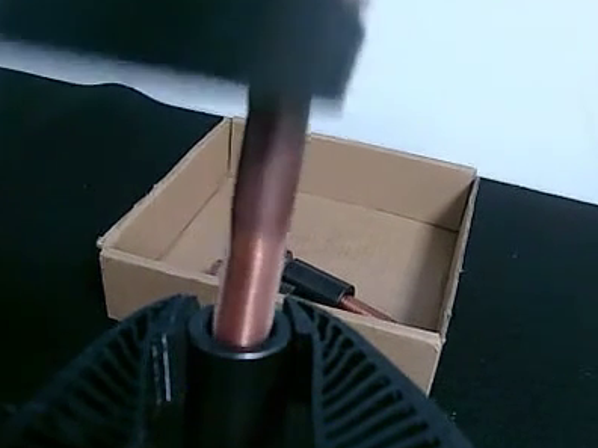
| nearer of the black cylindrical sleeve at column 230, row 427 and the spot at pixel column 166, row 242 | The black cylindrical sleeve at column 230, row 427. |
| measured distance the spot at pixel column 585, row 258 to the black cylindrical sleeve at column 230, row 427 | 331 mm. |
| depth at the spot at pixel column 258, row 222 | 108 mm. |
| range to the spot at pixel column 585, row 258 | 400 mm. |
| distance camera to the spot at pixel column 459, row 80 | 426 mm. |
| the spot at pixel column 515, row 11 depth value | 396 mm. |
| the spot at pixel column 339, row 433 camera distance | 96 mm. |
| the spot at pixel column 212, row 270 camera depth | 352 mm. |
